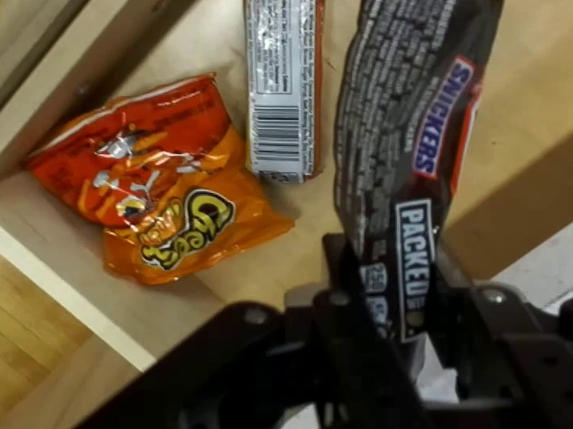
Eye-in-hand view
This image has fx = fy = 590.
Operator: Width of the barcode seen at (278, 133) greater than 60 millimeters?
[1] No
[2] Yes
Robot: [1]
